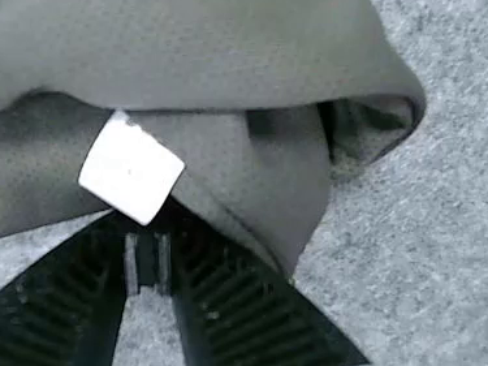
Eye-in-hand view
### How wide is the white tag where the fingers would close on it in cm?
Roughly 2.1 centimeters

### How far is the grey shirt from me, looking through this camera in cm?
Roughly 12.1 centimeters

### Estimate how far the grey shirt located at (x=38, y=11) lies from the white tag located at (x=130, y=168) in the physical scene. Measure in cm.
Roughly 4.1 centimeters

